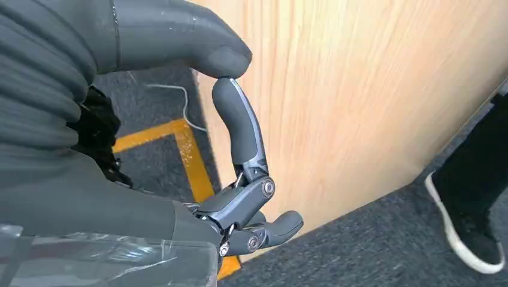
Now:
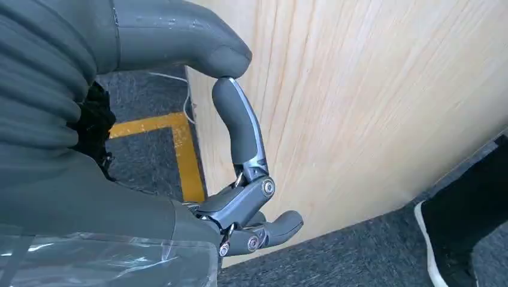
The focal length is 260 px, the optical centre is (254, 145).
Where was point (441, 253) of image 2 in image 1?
[458, 220]
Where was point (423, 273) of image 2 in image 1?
[443, 242]
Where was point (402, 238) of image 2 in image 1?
[417, 211]
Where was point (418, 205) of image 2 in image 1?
[428, 177]
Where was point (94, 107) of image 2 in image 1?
[99, 112]
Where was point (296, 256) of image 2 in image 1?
[314, 242]
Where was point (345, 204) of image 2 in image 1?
[356, 180]
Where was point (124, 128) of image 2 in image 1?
[129, 140]
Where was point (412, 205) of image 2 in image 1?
[422, 178]
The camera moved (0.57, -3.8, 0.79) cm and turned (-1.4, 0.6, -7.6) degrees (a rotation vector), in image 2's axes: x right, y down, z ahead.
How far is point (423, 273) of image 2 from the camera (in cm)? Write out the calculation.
In image 1: (443, 242)
Lens distortion: small
With the camera's turn undone = (443, 242) rotated by (1.4, -0.6, 7.6) degrees = (423, 258)
Disparity in y = 258 − 273 = -15 px
Pixels from centre = 258 − 145 = 113 px
Depth = (focal length × move down − pixels from centre × move ahead) ÷ disparity = (260 × (-3.8) − 113 × 0.79) ÷ (-15) = (-988 − 89.27) ÷ (-15) = -1077.27 ÷ (-15) = 71.8 cm
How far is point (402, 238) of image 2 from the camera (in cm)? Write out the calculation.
In image 1: (417, 211)
Lens distortion: small
With the camera's turn undone = (417, 211) rotated by (1.4, -0.6, 7.6) degrees = (403, 224)
Disparity in y = 224 − 238 = -14 px
Pixels from centre = 224 − 145 = 79 px
Depth = (focal length × move down − pixels from centre × move ahead) ÷ disparity = (260 × (-3.8) − 79 × 0.79) ÷ (-14) = (-988 − 62.41) ÷ (-14) = -1050.41 ÷ (-14) = 75.0 cm
